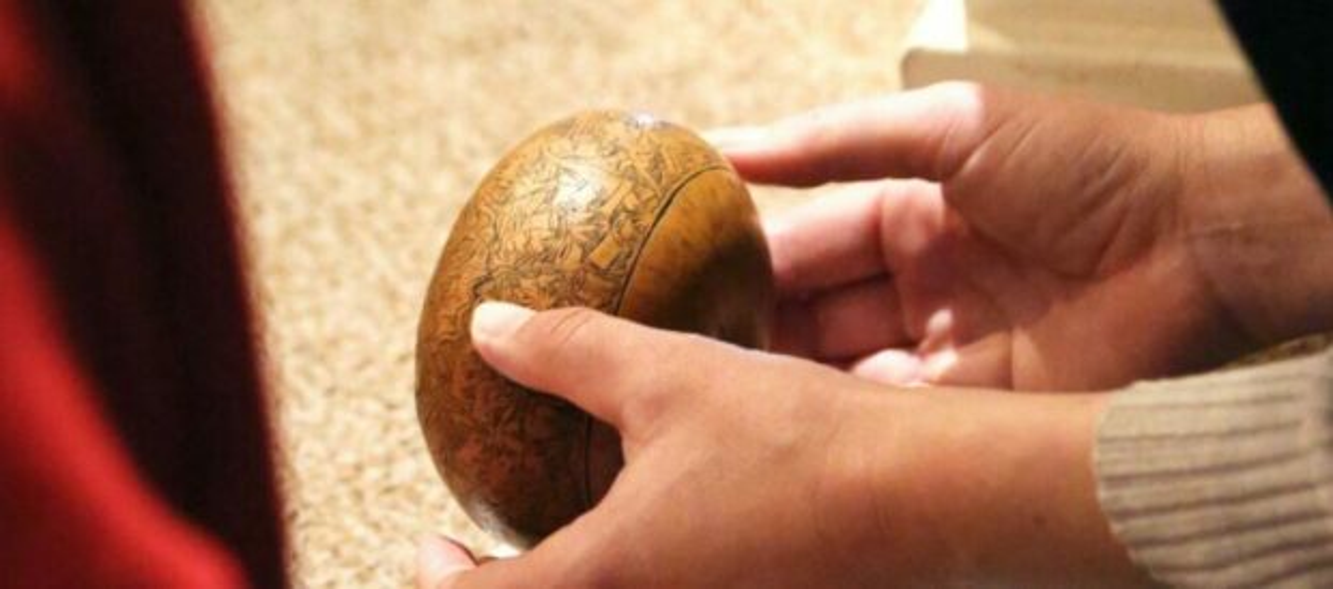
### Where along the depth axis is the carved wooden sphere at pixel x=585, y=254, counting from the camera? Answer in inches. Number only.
23.4

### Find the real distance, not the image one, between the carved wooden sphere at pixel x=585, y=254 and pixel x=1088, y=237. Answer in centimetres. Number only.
14.7

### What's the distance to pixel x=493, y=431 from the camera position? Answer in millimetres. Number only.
595

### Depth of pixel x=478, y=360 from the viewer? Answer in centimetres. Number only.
59.7

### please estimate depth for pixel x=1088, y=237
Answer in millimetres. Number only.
648

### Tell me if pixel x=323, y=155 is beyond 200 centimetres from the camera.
no

